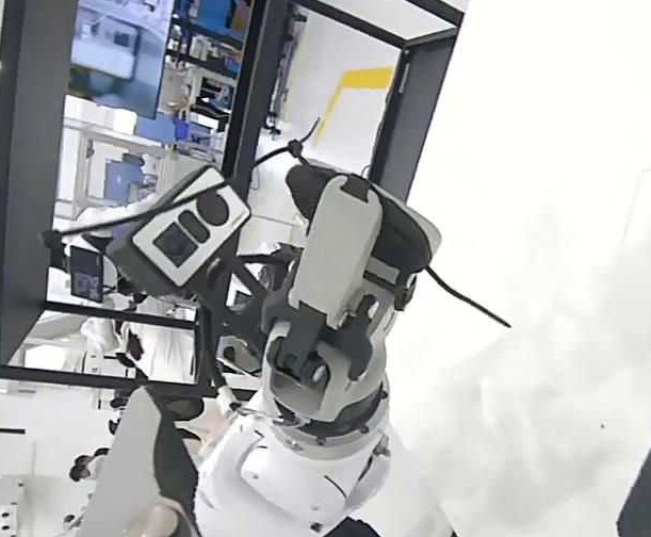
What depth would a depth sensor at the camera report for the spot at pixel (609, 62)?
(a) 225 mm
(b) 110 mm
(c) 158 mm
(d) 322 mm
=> (d) 322 mm
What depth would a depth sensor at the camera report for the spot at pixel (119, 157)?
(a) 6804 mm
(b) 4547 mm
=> (b) 4547 mm
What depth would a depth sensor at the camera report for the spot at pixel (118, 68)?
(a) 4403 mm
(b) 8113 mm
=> (a) 4403 mm
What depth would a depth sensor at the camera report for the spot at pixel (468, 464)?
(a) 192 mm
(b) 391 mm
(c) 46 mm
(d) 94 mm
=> (b) 391 mm
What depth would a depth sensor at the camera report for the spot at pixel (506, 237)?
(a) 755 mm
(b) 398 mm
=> (b) 398 mm
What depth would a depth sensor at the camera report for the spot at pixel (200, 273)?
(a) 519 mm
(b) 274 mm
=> (b) 274 mm
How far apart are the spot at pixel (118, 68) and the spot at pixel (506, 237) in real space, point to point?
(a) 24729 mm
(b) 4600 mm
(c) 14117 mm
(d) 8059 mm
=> (b) 4600 mm
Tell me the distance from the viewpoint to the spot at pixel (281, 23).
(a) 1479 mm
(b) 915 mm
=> (b) 915 mm
